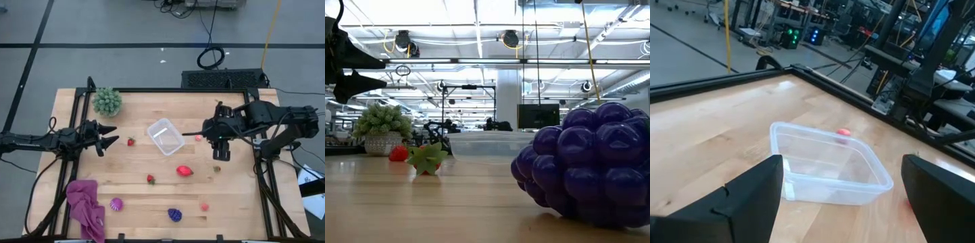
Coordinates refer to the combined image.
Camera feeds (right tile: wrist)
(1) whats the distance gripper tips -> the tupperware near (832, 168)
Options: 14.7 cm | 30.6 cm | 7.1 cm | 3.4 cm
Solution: 30.6 cm
